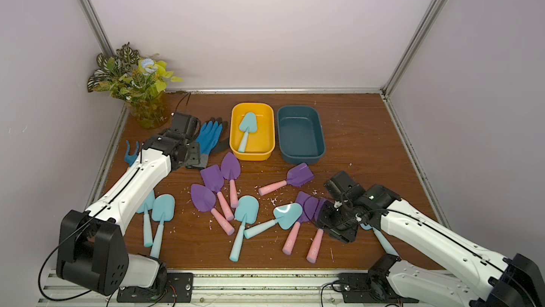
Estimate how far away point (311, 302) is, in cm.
73.4
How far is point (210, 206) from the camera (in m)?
0.89
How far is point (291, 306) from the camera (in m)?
0.73
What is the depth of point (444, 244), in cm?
46.6
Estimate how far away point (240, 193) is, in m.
0.93
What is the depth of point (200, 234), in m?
0.85
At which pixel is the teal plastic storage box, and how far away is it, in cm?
(299, 128), 108.9 cm
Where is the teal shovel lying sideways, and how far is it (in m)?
(285, 215), 0.868 m
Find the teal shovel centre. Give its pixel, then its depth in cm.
(246, 209), 88.4 cm
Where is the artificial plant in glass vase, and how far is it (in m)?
(139, 80), 0.996 m
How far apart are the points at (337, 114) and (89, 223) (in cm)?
97.5
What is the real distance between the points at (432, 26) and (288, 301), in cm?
101.6
